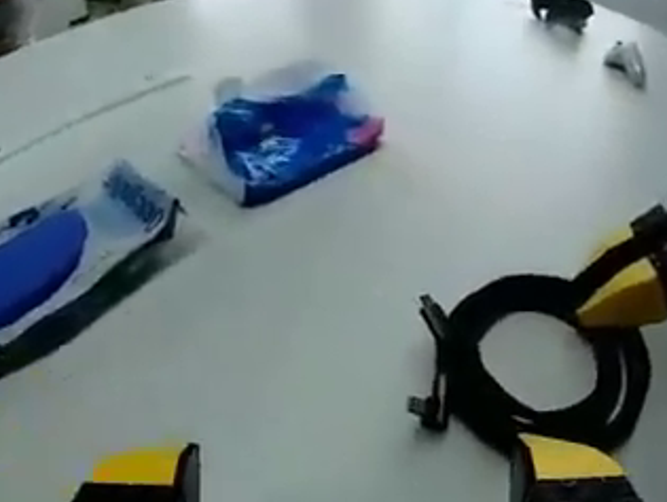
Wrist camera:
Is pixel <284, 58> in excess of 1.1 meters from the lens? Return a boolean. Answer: false
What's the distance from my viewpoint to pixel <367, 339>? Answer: Its depth is about 20.9 centimeters.
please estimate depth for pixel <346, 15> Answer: 68.9 centimeters, roughly.
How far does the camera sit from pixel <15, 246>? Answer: Roughly 23.6 centimeters.
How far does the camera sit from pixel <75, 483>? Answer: Roughly 14.7 centimeters.
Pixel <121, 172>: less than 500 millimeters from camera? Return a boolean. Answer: true
